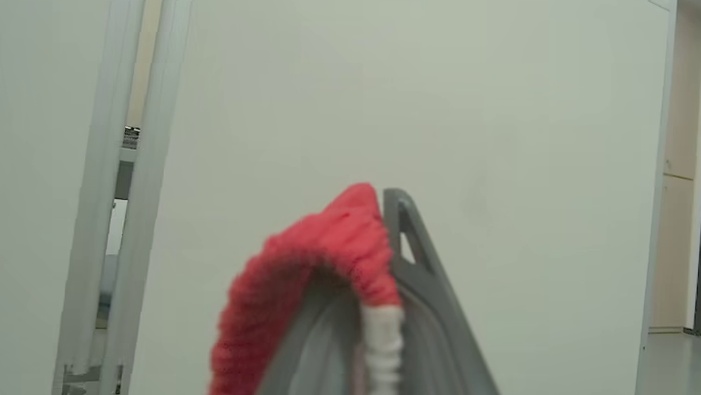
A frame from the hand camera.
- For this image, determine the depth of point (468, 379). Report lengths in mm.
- 65 mm
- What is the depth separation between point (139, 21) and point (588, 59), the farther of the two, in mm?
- 326 mm
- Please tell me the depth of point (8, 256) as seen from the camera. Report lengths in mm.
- 534 mm
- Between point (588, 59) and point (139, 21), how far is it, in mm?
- 796 mm
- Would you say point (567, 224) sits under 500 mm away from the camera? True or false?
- False
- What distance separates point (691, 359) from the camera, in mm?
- 2904 mm
